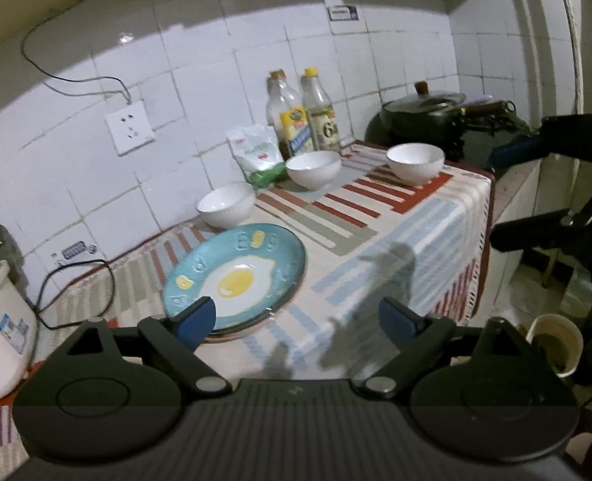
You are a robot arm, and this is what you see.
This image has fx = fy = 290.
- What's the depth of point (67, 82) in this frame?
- 0.368 m
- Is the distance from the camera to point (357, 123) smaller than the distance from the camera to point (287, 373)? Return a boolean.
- false
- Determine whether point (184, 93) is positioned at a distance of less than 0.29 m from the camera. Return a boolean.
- false
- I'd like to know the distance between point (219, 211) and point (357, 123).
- 0.547 m
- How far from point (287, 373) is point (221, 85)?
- 0.580 m
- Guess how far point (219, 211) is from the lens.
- 0.498 m
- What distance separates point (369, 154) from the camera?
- 0.716 m
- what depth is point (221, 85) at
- 0.563 m
